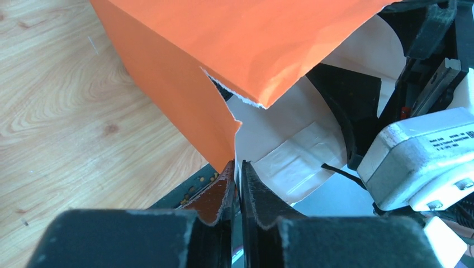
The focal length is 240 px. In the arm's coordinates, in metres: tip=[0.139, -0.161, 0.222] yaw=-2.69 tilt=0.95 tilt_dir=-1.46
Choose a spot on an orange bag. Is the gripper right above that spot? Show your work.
Orange bag: pixel (223, 39)
Going straight down, the gripper lands at: (175, 144)
Error right in the image ≈ -0.021 m (as if seen from straight overhead; perspective puts the point's pixel right of the landing spot)
Error up in the image ≈ 0.065 m
Image right, in the arm's axes = (cos(yaw), sin(yaw)) = (cos(-2.69), sin(-2.69)) = (-0.900, -0.436)
Image up, in the arm's axes = (-sin(yaw), cos(yaw)) = (0.436, -0.900)
Move = error right * image right + error up * image up = -0.021 * (-0.900, -0.436) + 0.065 * (0.436, -0.900) = (0.047, -0.049) m
Goal = tip + move = (0.139, -0.161) + (0.047, -0.049) = (0.186, -0.210) m
Length of the move = sqrt(0.047^2 + (-0.049)^2) = 0.068 m
Lined up (within 0.02 m)? 0.068 >= 0.02, so no
